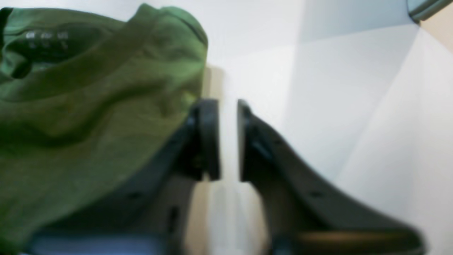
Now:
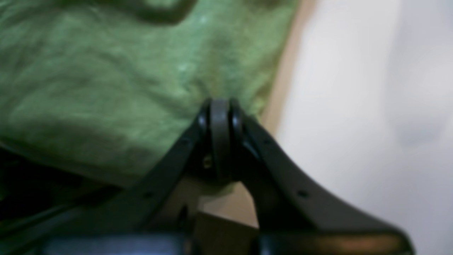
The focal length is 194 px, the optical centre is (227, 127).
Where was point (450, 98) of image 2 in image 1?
[330, 167]
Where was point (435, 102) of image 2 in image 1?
[319, 172]
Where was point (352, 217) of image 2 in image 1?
on the gripper
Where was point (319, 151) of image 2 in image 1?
[230, 230]
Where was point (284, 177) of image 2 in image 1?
on the gripper
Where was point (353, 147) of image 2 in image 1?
[258, 221]
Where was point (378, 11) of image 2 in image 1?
[269, 105]
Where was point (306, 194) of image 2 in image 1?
on the gripper
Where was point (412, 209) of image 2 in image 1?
out of view
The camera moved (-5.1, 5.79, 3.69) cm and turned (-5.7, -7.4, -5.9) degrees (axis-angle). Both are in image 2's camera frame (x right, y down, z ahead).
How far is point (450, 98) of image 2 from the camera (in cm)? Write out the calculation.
Match in image 1: (330, 167)
Lens distortion: too large to triangulate
Estimated depth ≈ 15.4 cm
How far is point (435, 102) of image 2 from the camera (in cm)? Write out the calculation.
Match in image 1: (319, 172)
Lens distortion: too large to triangulate
Estimated depth ≈ 15.3 cm
